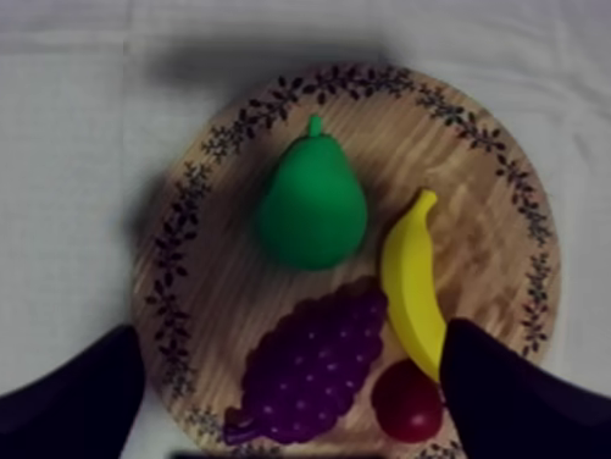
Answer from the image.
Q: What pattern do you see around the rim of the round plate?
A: Dark leafy vine pattern
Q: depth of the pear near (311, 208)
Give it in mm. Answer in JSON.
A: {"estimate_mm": 246}
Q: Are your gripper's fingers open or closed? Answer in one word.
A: Open
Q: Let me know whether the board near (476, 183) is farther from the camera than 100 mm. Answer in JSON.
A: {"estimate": true}
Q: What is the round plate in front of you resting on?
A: It is resting on a pale cloth.
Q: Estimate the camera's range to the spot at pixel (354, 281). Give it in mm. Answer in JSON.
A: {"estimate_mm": 302}
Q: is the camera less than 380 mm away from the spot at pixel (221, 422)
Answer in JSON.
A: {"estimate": true}
